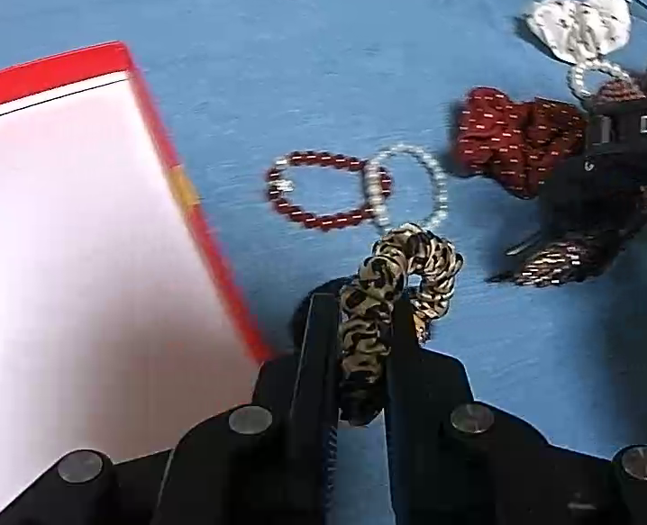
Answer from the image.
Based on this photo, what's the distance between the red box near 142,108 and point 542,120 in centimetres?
approximately 23.0 centimetres
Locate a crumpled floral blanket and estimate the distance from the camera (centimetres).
This photo doesn't show any crumpled floral blanket.
